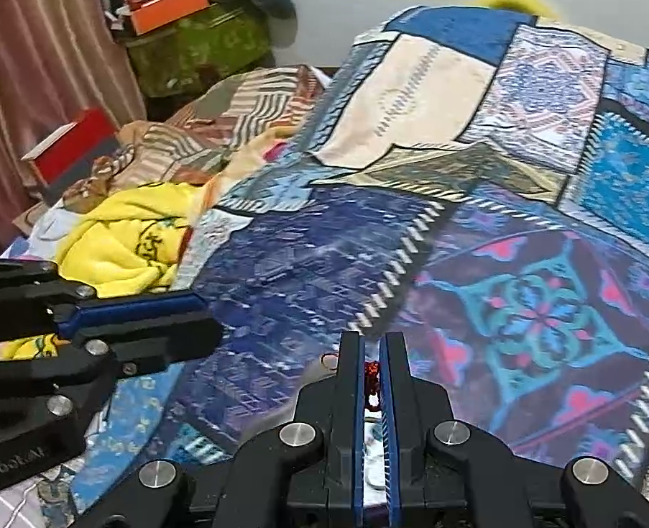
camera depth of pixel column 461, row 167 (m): 0.426
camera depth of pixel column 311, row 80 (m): 1.025
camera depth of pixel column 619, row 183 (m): 0.456
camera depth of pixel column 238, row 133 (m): 1.006
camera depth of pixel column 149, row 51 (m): 1.505
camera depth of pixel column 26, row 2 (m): 1.277
